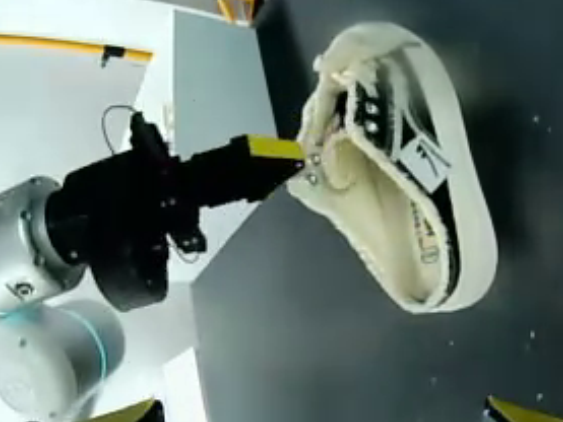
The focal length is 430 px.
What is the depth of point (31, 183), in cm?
26.8
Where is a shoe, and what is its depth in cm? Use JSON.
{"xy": [389, 173], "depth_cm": 25.8}
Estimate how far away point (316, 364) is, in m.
0.460
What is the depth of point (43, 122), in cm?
147.7
